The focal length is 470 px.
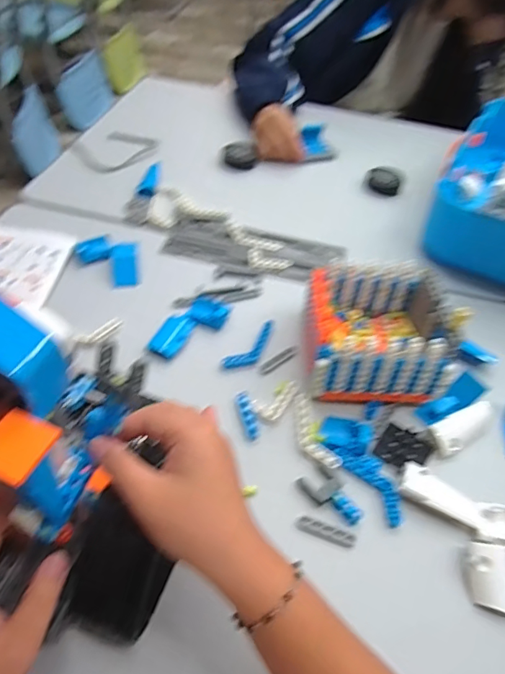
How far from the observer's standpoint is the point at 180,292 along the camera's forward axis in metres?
0.554

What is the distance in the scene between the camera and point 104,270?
0.565 meters

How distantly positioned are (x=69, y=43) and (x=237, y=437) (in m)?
1.920

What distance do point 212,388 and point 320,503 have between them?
0.153 meters

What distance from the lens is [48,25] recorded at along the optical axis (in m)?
1.546

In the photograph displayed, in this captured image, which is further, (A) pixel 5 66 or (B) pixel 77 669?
(A) pixel 5 66

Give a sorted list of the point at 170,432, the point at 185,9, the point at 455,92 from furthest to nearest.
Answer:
the point at 185,9, the point at 455,92, the point at 170,432

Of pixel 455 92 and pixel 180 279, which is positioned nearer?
pixel 180 279

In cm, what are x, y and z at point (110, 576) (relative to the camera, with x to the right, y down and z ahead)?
(-10.8, 18.2, 35.7)

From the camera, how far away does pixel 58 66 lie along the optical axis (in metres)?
1.748

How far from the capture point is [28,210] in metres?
0.601

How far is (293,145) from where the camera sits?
744 millimetres

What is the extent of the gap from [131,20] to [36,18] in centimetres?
92.4

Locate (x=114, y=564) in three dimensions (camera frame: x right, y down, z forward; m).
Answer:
(-0.106, 0.175, 0.361)

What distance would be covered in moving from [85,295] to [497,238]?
19.65 inches

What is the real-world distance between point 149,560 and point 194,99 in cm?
84.8

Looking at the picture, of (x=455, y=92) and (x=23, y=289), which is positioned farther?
(x=455, y=92)

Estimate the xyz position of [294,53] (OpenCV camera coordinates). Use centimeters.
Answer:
(8.0, -53.2, 88.1)

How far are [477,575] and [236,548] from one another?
23.5 centimetres

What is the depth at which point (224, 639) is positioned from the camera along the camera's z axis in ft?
1.118

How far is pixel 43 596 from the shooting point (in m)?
0.269

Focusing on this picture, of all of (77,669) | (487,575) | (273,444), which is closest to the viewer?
(77,669)

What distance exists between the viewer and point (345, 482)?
422mm
